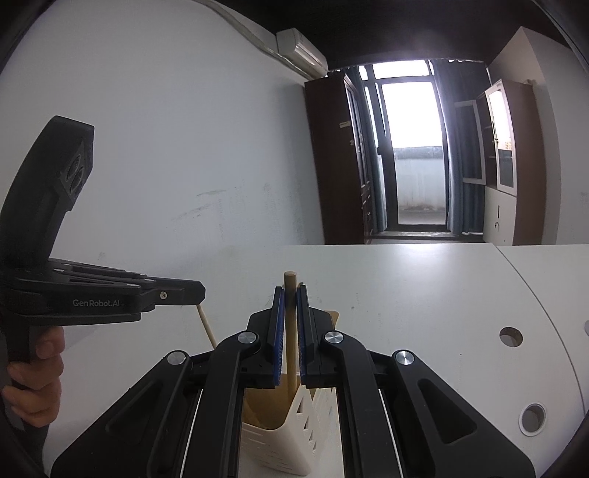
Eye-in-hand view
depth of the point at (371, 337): 33.1 cm.
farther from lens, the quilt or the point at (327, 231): Not in this picture.
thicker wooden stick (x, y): (290, 331)
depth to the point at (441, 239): 216.3 cm.
